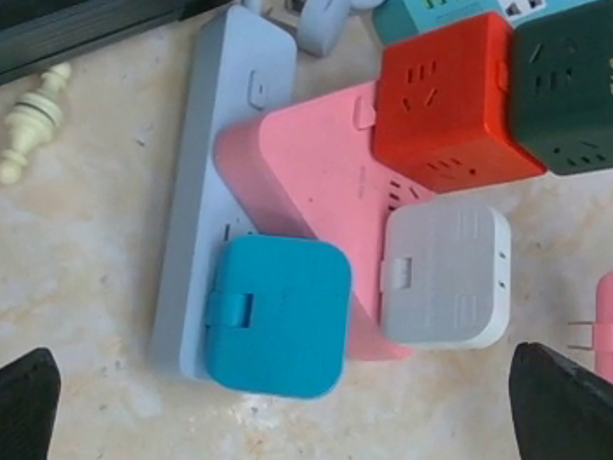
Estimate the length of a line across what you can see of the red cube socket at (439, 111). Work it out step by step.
Physical size: about 5.9 cm
Edges: (378, 126), (506, 96)
Size in the image = sqrt((506 - 378)^2 + (126 - 96)^2) = 131 px
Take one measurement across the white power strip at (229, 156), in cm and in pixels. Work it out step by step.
Physical size: about 17.1 cm
Edges: (194, 377), (253, 13)
Size in the image = sqrt((253 - 194)^2 + (377 - 13)^2) = 369 px
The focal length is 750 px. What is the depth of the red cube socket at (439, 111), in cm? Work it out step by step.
Depth = focal length * physical size / size in the image = 750 * 5.9 / 131 = 33.8 cm
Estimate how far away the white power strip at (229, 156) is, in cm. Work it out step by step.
Depth = focal length * physical size / size in the image = 750 * 17.1 / 369 = 34.8 cm
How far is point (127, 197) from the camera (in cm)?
34.9
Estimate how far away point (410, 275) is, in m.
0.33
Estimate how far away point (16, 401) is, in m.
0.12
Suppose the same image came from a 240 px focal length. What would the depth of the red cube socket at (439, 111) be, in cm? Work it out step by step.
Depth = focal length * physical size / size in the image = 240 * 5.9 / 131 = 10.8 cm
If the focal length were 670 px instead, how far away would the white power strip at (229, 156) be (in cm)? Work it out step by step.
Depth = focal length * physical size / size in the image = 670 * 17.1 / 369 = 31.0 cm
